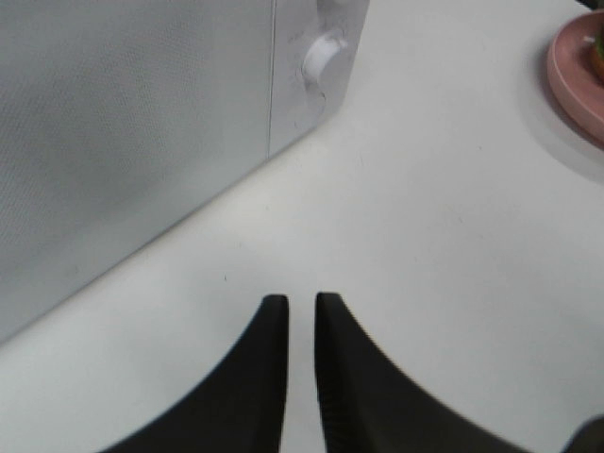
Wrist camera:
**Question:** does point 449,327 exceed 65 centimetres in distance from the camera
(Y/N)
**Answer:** N

